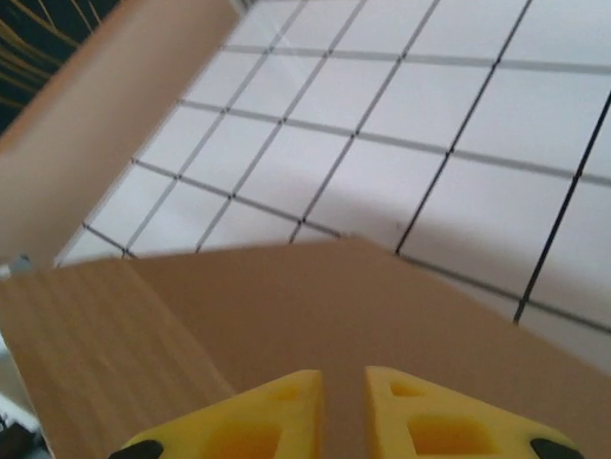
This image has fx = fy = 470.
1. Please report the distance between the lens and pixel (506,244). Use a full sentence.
The image puts pixel (506,244) at a depth of 31.7 cm.
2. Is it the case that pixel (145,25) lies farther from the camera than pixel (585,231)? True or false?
true
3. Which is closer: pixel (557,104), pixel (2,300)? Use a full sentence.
Looking at pixel (557,104) and pixel (2,300), the camera sits closer to pixel (2,300).
